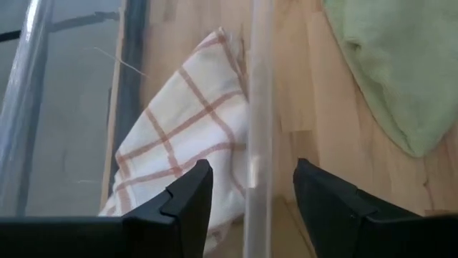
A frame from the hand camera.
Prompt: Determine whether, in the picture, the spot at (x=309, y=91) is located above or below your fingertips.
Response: above

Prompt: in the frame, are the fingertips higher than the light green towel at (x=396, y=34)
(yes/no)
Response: no

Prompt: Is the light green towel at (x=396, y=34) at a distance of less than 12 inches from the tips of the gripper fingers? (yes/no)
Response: yes

